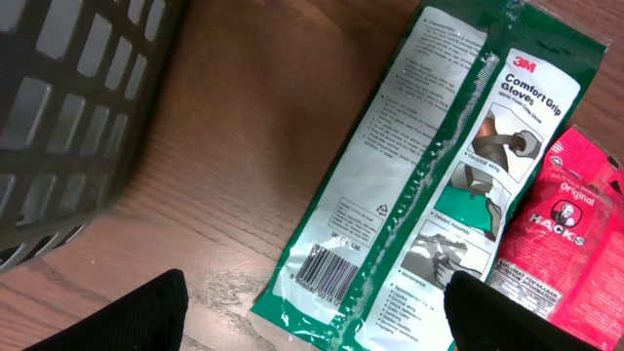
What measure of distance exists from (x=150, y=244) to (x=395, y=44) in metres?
0.239

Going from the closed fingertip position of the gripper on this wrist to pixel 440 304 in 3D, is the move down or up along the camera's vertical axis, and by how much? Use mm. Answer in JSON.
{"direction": "down", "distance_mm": 57}

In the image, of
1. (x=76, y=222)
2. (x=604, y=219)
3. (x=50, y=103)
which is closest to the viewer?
(x=50, y=103)

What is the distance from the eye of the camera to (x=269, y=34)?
9.50 inches

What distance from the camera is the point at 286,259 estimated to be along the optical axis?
228mm

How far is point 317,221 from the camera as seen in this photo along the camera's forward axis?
0.749 ft

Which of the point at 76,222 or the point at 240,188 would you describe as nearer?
the point at 76,222

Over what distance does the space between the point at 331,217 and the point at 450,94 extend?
0.124 m

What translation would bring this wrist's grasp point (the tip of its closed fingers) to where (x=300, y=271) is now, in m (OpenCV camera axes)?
(-0.008, 0.034, 0.130)

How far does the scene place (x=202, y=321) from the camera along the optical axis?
0.233m

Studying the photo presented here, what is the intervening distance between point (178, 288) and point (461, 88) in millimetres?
220

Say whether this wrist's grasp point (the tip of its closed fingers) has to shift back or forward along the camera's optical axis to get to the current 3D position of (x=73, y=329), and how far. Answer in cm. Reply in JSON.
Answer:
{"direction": "back", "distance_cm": 3.4}

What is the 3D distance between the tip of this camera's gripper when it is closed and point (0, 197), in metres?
0.123

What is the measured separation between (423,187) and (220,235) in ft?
0.500

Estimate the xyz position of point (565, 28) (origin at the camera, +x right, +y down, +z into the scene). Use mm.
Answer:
(191, -112, 237)

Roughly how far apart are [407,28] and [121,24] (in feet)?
0.636

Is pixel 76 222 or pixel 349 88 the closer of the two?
pixel 76 222

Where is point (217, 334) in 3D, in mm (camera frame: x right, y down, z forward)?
(-71, 117, 233)

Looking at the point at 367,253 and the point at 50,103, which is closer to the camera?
the point at 50,103

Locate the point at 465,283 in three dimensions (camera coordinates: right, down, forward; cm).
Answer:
(4.1, 2.9, 8.4)

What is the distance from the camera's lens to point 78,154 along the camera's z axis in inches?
6.15

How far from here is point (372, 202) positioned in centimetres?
22.8

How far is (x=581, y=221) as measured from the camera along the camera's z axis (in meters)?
0.211

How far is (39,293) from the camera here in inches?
9.04

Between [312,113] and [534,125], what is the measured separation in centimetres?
16.1

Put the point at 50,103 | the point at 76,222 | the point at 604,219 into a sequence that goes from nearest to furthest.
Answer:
the point at 50,103 → the point at 76,222 → the point at 604,219

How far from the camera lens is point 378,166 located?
0.752ft
